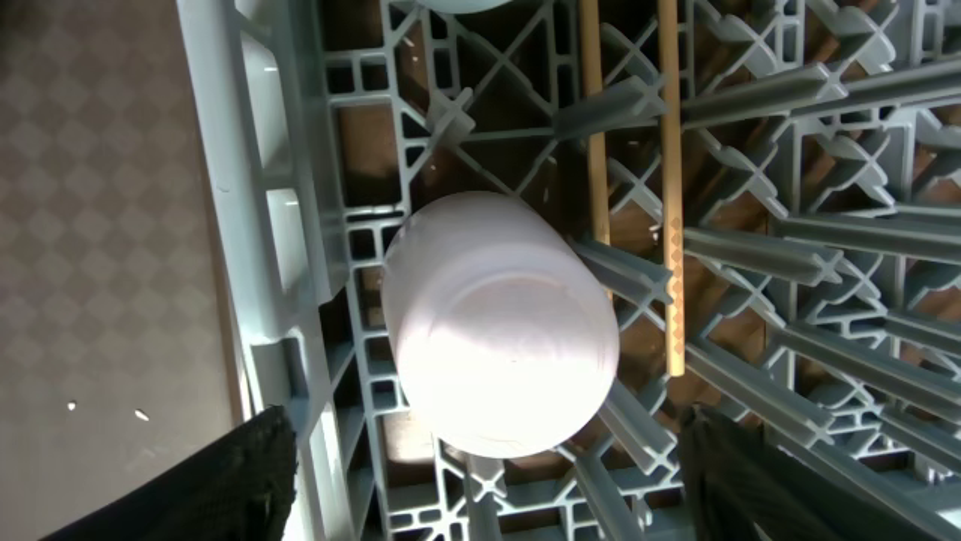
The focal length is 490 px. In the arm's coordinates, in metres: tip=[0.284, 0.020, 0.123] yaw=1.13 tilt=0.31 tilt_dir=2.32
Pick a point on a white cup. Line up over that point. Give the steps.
White cup: pixel (499, 314)
Going straight down, the gripper lands at: (463, 396)
Error right in the picture ≈ 0.008 m
Error up in the picture ≈ 0.020 m
Picture right, in the arm's axes = (cos(yaw), sin(yaw)) = (cos(1.13), sin(1.13)) = (0.427, 0.904)
Picture up, in the arm's axes = (-sin(yaw), cos(yaw)) = (-0.904, 0.427)
Move = error right * picture right + error up * picture up = 0.008 * (0.427, 0.904) + 0.020 * (-0.904, 0.427) = (-0.015, 0.016) m
Goal = tip + move = (0.284, 0.020) + (-0.015, 0.016) = (0.269, 0.036) m
Length of the move = sqrt((-0.015)^2 + 0.016^2) = 0.022 m
Lined up already (within 0.02 m)? 0.022 >= 0.02, so no
